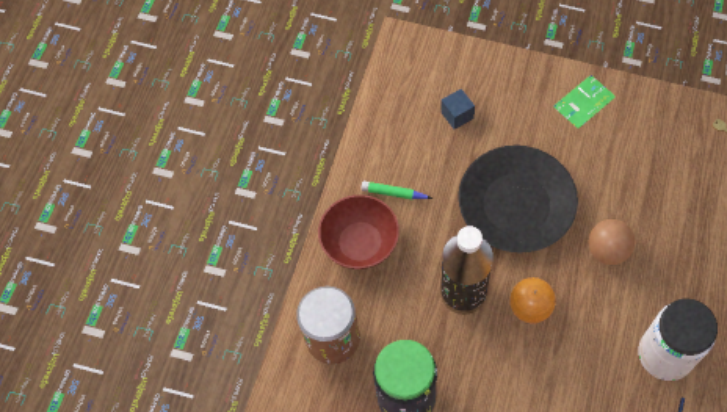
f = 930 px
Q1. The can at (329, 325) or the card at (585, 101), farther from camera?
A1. card

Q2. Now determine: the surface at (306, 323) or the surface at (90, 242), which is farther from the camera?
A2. surface at (90, 242)

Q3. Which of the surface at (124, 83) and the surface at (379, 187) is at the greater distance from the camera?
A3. surface at (124, 83)

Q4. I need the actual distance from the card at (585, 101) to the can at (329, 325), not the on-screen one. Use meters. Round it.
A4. 0.6

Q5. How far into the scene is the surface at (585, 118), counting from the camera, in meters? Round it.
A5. 1.4

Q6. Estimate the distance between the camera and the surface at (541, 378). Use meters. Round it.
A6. 1.2

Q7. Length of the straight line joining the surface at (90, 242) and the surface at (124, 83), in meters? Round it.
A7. 0.5

